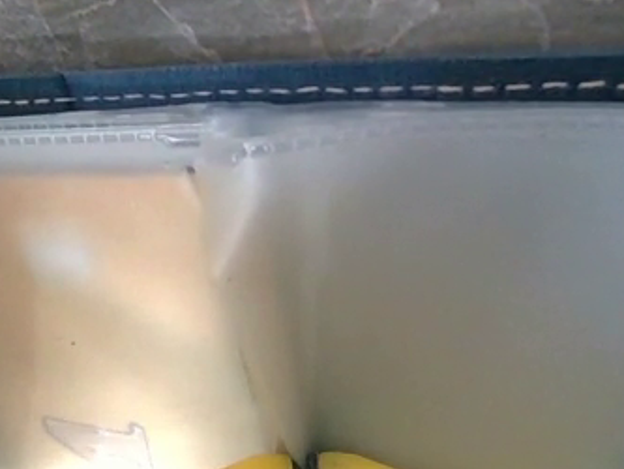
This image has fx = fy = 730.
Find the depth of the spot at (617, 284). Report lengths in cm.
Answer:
6.9 centimeters
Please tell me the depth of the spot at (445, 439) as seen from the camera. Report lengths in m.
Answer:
0.084 meters
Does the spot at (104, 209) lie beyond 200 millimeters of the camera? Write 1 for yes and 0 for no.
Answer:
0
